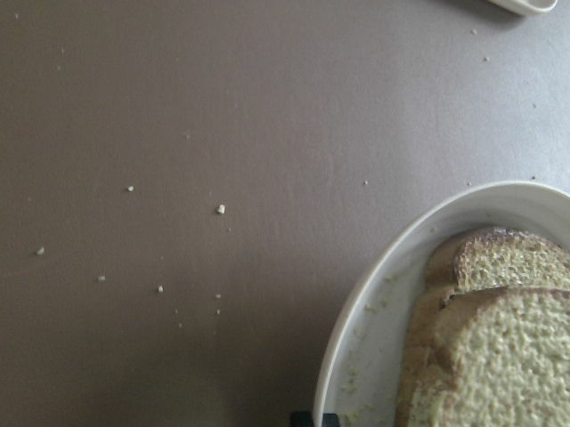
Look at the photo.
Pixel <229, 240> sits 19.2 centimeters from the camera.
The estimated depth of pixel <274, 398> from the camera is 18.6 centimeters.
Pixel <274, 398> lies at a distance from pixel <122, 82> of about 15.8 centimeters.
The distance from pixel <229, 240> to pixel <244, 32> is 10.9 centimeters.
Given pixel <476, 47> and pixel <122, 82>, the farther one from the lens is pixel <476, 47>.
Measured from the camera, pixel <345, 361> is 17.1 centimeters away.
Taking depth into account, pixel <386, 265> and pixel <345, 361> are 4.4 centimeters apart.
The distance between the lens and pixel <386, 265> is 17.8 centimeters.
